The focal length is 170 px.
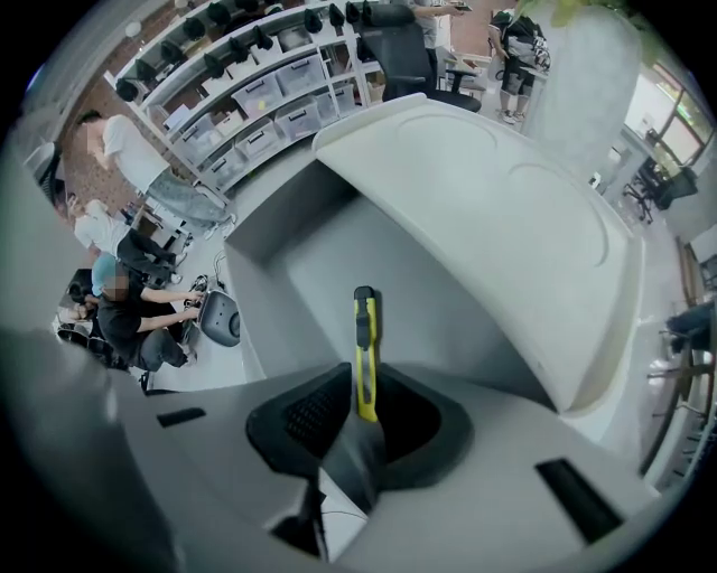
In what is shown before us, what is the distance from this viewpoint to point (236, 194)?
152.0 centimetres

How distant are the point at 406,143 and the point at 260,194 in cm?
185.8

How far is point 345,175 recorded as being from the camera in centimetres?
10.5

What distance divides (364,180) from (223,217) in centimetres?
183.5

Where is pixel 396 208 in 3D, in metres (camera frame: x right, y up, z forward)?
(0.017, 0.039, 0.085)

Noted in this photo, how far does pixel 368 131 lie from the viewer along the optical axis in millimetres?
115

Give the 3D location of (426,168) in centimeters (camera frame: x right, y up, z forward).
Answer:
(3.9, 7.0, 8.9)

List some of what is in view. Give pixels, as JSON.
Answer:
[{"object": "raised white lid", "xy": [504, 202]}, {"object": "yellow utility knife", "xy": [365, 348]}]

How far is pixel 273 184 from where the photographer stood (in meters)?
1.418

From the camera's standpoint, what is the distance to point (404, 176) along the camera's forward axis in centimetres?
9.0

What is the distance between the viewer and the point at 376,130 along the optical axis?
0.374 feet

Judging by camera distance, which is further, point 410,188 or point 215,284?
point 215,284

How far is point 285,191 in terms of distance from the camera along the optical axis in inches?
5.36

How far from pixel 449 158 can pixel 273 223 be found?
15.7 cm

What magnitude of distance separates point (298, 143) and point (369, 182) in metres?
2.325

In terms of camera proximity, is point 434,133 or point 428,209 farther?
point 434,133

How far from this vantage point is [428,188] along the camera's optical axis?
8.3 cm

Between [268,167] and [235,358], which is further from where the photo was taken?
[268,167]
